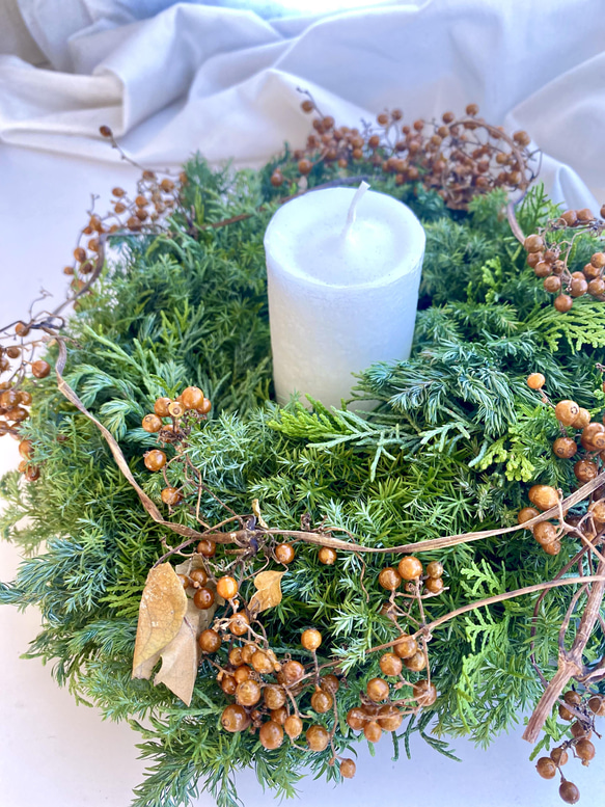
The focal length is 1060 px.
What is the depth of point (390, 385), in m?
0.346
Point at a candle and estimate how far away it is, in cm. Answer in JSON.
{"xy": [339, 289], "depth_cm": 34.1}
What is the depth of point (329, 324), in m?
0.350
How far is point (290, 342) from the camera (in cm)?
36.4
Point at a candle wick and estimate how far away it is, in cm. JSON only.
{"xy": [354, 207], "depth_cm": 34.6}
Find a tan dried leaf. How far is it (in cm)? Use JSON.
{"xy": [158, 617], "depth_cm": 31.0}
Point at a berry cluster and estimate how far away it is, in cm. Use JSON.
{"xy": [420, 153], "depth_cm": 45.1}
